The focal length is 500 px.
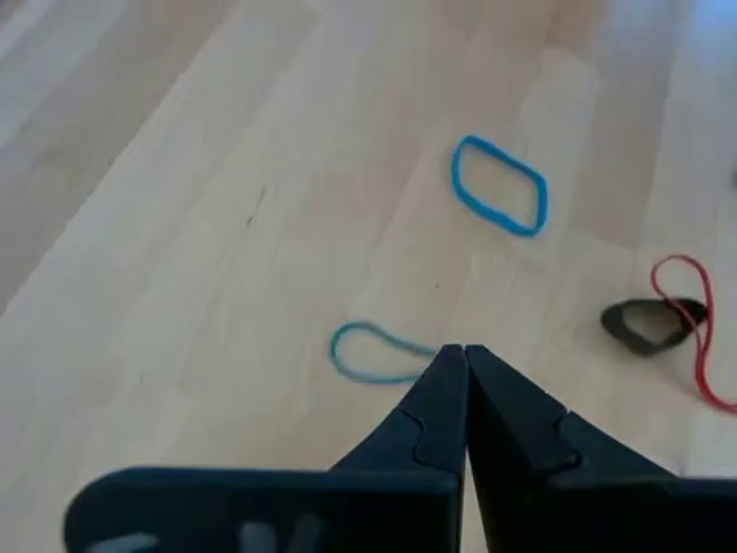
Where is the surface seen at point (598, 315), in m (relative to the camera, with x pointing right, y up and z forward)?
(0.126, -0.021, 0.264)

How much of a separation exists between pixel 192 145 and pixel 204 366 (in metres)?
0.118

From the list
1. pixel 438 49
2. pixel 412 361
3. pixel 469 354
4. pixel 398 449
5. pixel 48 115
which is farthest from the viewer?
pixel 438 49

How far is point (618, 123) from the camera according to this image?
1.033ft

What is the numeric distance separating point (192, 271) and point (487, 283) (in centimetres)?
14.9

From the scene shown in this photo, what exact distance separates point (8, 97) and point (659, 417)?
37.3 cm

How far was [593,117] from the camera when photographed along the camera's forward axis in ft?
1.029

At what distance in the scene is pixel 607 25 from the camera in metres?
0.346

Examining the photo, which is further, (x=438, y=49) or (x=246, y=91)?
(x=438, y=49)

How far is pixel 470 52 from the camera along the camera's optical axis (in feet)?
1.046

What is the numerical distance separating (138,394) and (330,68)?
0.206m

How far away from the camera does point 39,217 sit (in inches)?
9.63

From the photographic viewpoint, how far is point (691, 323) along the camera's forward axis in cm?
24.6

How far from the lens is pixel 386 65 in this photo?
30.6cm

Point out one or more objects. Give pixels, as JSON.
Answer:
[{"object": "blue band", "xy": [375, 354]}]

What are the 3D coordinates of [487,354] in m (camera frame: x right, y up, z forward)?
(0.024, -0.016, 0.100)

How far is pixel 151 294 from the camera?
23.8 cm

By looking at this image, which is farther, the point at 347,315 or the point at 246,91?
the point at 246,91
